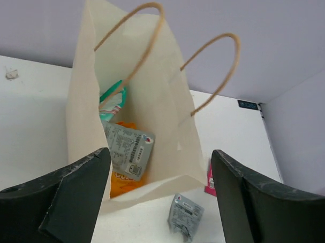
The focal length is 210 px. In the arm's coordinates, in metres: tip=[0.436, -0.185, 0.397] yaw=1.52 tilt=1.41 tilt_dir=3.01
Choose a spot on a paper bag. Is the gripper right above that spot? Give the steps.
Paper bag: at (155, 122)
Where the gripper would land: (84, 213)
Gap right in the image ≈ 0.067 m
Gap up in the image ≈ 0.135 m
Image right, in the arm's axes = (cos(yaw), sin(yaw)) = (cos(1.52), sin(1.52)) = (0.051, 0.999)
Image up, in the arm's axes = (-sin(yaw), cos(yaw)) = (-0.999, 0.051)
Move = gap right × image right + gap up × image up = 0.067 × (0.051, 0.999) + 0.135 × (-0.999, 0.051) = (-0.131, 0.074) m
Target = tip + move = (0.436, -0.185) + (-0.131, 0.074) = (0.305, -0.111) m
Length of the move = √((-0.131)² + 0.074²) = 0.150 m
Lined up (within 0.02 m)? 0.150 ≥ 0.02, so no
